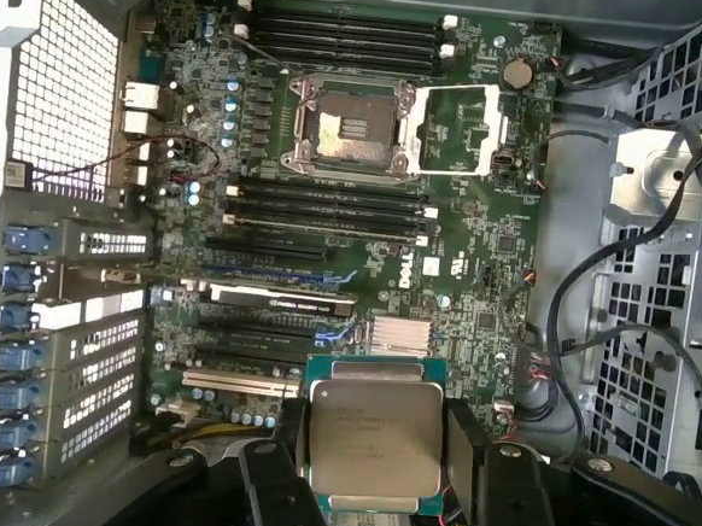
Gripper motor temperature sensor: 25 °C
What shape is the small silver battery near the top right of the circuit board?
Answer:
It is round, like a coin.
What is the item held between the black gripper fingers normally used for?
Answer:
Processing instructions in a computer
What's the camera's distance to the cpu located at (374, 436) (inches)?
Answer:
6.1 in
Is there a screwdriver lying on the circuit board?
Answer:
No, there is no screwdriver on the circuit board.
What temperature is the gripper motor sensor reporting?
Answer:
The gripper motor sensor is reporting 25 °C.
